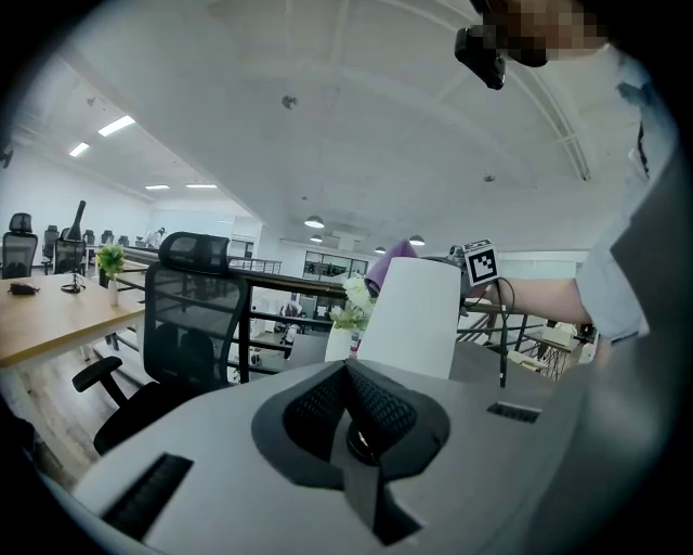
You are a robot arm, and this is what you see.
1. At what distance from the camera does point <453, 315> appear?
Point <453, 315> sits about 0.2 metres away.
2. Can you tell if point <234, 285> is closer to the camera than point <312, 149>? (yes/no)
Yes.
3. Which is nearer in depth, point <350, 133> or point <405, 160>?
Point <350, 133> is closest.
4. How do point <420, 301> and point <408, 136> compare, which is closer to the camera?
The nearer one is point <420, 301>.
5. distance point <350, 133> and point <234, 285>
roughly 3.2 metres
